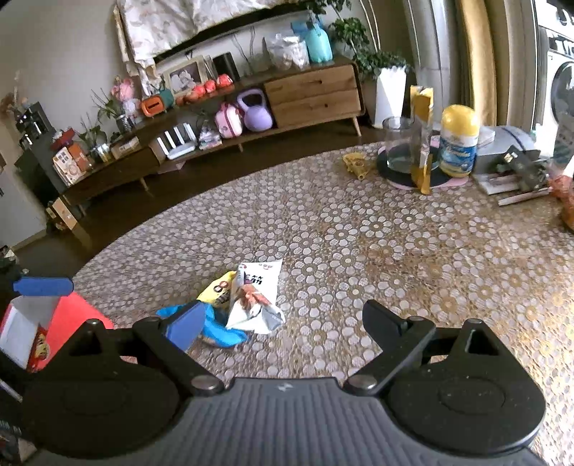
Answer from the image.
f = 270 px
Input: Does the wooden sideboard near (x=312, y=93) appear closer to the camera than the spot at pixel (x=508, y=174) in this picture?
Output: No
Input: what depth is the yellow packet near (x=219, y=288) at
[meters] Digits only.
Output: 0.285
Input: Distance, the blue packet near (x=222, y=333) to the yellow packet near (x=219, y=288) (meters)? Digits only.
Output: 0.060
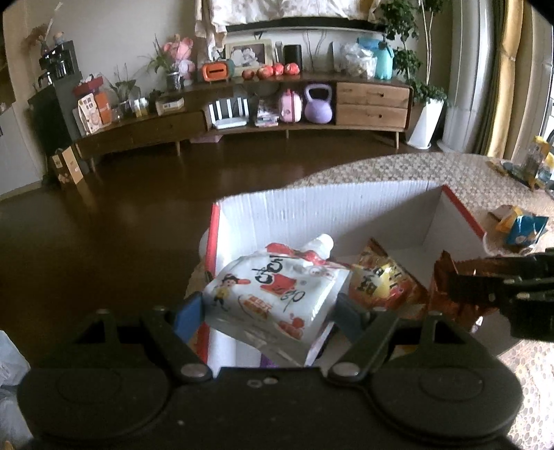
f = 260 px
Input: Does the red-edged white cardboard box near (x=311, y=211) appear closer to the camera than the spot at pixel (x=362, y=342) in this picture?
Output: No
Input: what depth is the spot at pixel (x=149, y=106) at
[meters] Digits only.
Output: 1.552
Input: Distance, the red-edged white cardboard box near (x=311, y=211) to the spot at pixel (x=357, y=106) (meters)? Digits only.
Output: 1.474
